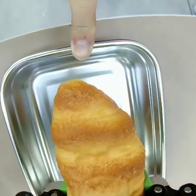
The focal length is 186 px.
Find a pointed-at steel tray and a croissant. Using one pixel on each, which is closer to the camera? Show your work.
Pointed-at steel tray: at (21, 95), depth ≈ 15.6 cm
Croissant: at (98, 156), depth ≈ 9.7 cm
Depths: 9.7 < 15.6
Answer: croissant
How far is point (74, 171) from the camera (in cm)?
9.7
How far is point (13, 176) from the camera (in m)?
0.21
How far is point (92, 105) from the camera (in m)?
0.10
